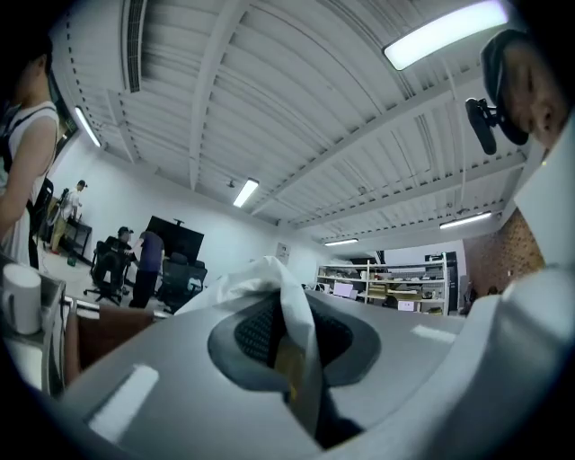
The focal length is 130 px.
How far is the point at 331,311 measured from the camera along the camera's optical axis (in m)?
0.069

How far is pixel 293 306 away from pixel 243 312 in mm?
29

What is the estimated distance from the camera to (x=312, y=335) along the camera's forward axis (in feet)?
0.219

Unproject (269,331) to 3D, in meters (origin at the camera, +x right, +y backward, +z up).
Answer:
(-0.012, -0.074, -0.067)

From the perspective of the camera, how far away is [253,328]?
0.063 meters

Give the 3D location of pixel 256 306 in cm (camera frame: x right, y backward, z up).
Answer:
(-1.9, -7.4, -4.9)

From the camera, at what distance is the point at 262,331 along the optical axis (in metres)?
0.069

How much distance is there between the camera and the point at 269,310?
0.250 ft

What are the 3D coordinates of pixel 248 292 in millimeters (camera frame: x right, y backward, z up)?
(-28, -89, -47)

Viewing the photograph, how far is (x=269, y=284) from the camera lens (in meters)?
0.090

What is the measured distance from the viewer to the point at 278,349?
0.079 m

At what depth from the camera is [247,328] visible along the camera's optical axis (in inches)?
2.35

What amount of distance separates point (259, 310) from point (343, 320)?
0.047 m

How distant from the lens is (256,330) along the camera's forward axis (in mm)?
65
